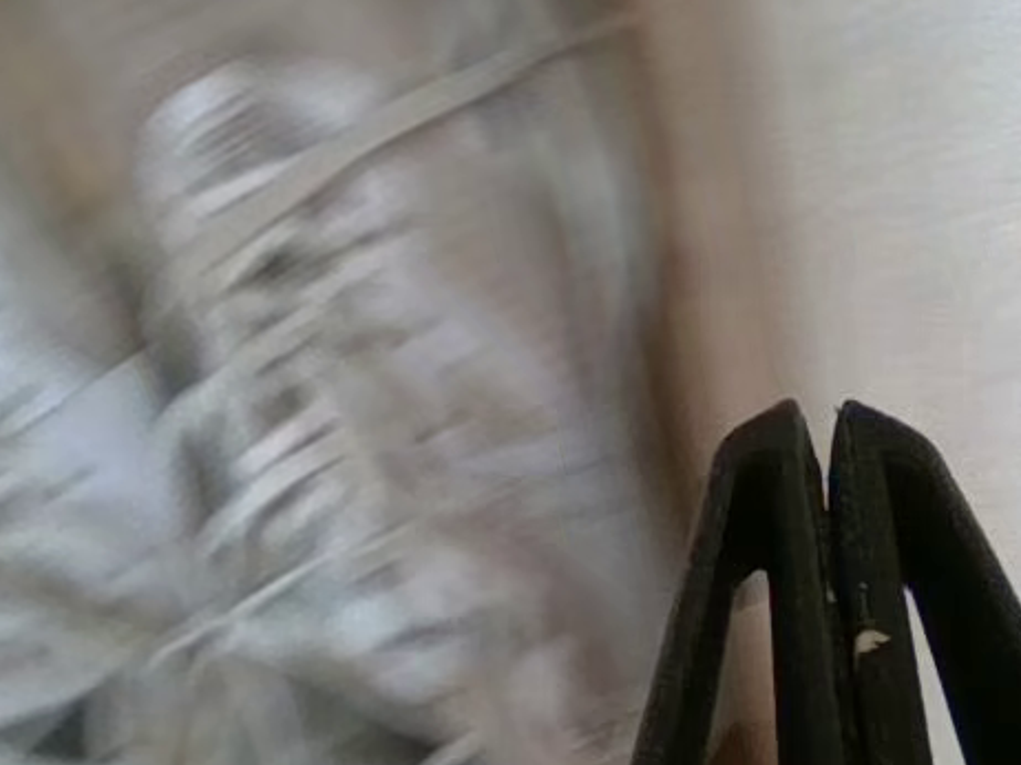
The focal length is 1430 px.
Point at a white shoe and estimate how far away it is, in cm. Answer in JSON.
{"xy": [310, 14], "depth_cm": 26.2}
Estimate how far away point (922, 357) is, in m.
0.37
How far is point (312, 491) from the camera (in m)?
0.29
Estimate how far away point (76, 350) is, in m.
0.29
